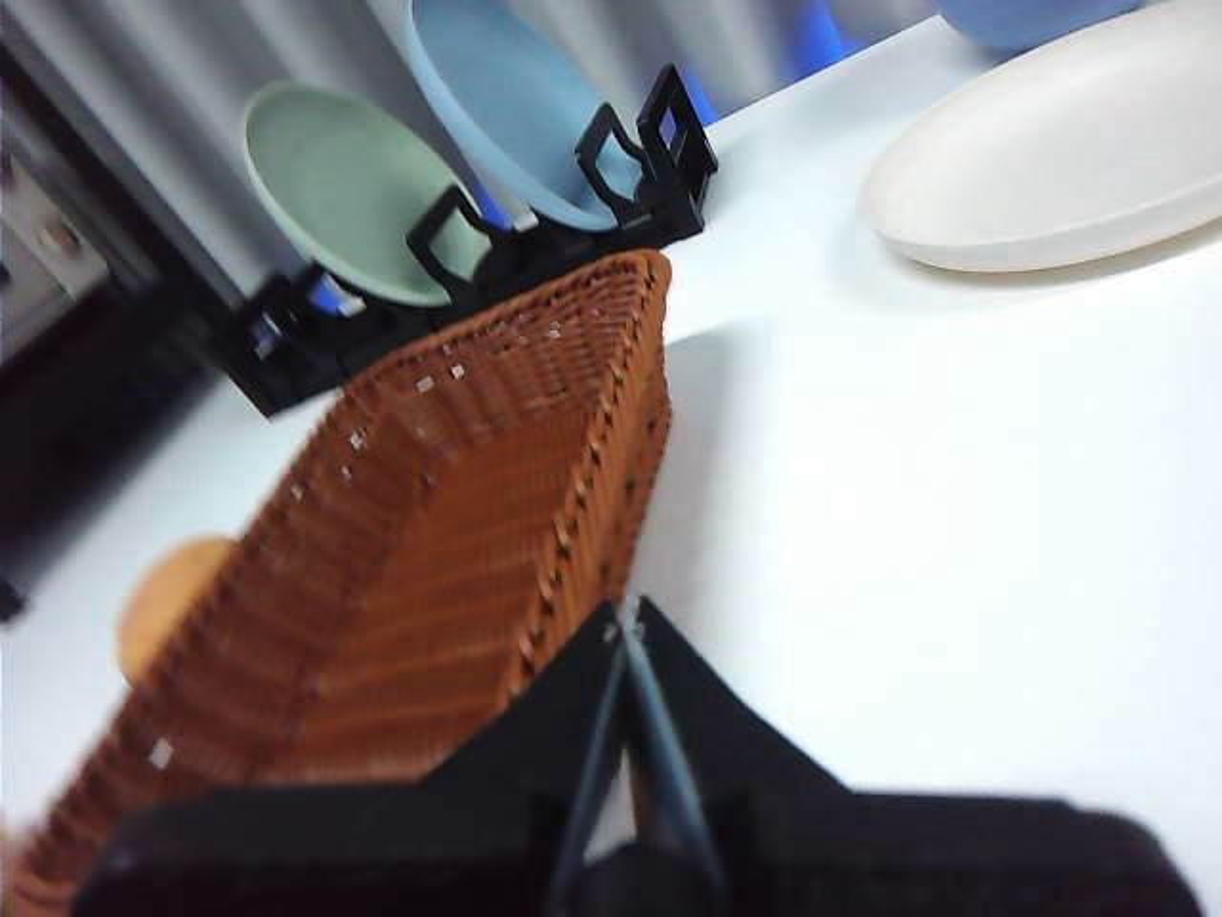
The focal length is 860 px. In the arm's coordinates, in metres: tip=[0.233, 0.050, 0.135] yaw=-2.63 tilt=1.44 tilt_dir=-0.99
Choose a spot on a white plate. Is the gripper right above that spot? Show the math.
White plate: pixel (1079, 153)
Where the gripper would land: below the picture
Error right in the picture: about 0.184 m
Error up in the picture: about 0.307 m
Picture right, in the arm's axes = (cos(yaw), sin(yaw)) = (cos(-2.63), sin(-2.63)) = (-0.872, -0.490)
Picture up, in the arm's axes = (-sin(yaw), cos(yaw)) = (0.490, -0.872)
Move = error right * picture right + error up * picture up = 0.184 * (-0.872, -0.490) + 0.307 * (0.490, -0.872) = (-0.010, -0.358) m
Target = tip + move = (0.233, 0.050) + (-0.010, -0.358) = (0.223, -0.308) m
Distance to move = sqrt((-0.010)^2 + (-0.358)^2) = 0.358 m
Lined up (within 0.02 m)? 0.358 >= 0.02, so no
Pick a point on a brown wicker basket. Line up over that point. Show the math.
Brown wicker basket: pixel (455, 514)
Where the gripper would land: below the picture
Error right in the picture: about -0.138 m
Error up in the picture: about 0.252 m
Picture right, in the arm's axes = (cos(yaw), sin(yaw)) = (cos(-2.63), sin(-2.63)) = (-0.872, -0.490)
Picture up, in the arm's axes = (-sin(yaw), cos(yaw)) = (0.490, -0.872)
Move = error right * picture right + error up * picture up = -0.138 * (-0.872, -0.490) + 0.252 * (0.490, -0.872) = (0.244, -0.152) m
Target = tip + move = (0.233, 0.050) + (0.244, -0.152) = (0.477, -0.102) m
Distance to move = sqrt(0.244^2 + (-0.152)^2) = 0.287 m
Lined up before the move (within 0.02 m)? 0.287 >= 0.02, so no
